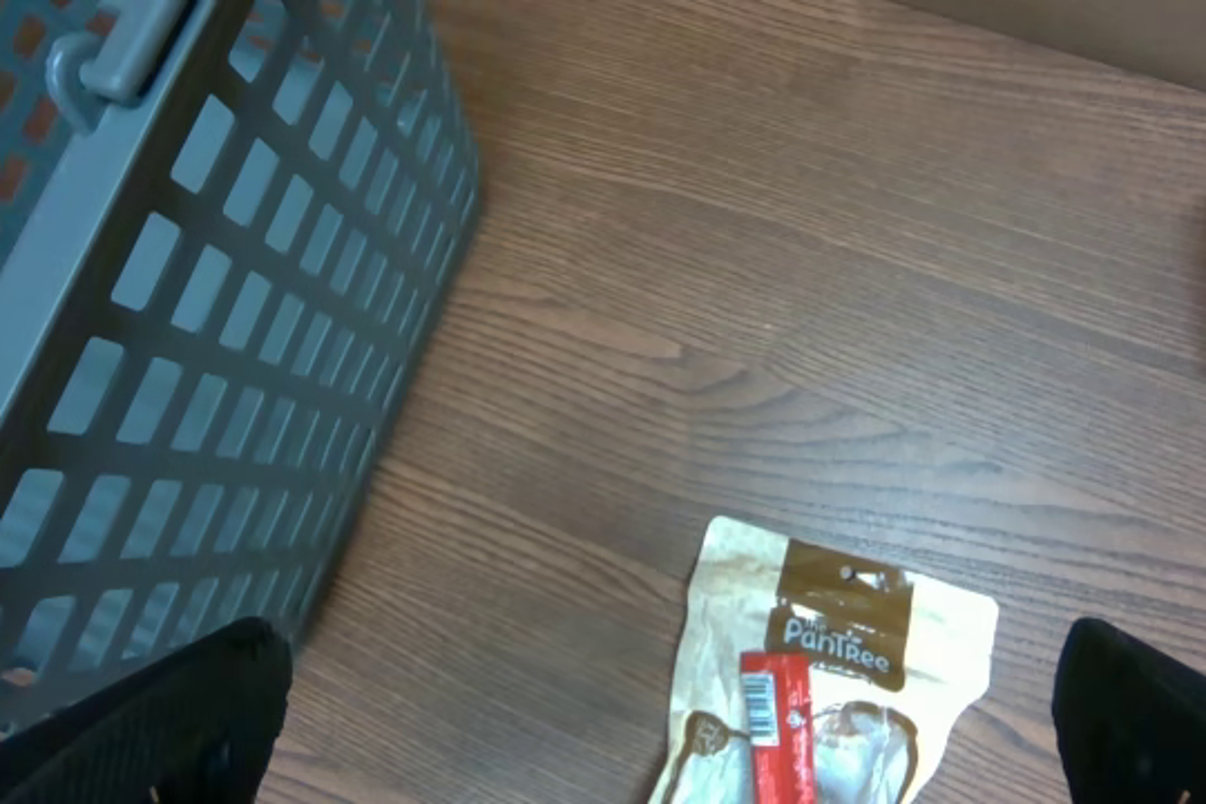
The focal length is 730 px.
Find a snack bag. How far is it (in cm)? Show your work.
Pixel: (887, 633)
Endpoints: (676, 658), (962, 711)
Size in the image = √((962 - 676)² + (711 - 658)²) = 291 px
Actual size ≈ 14.5 cm
Distance from the camera = focal length × actual size / size in the image = 730 × 14.5 / 291 = 36.4 cm
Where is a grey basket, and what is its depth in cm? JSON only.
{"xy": [182, 369], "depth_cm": 21.6}
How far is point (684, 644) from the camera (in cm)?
38.0
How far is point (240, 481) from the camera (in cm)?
27.2
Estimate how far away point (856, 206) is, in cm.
42.7
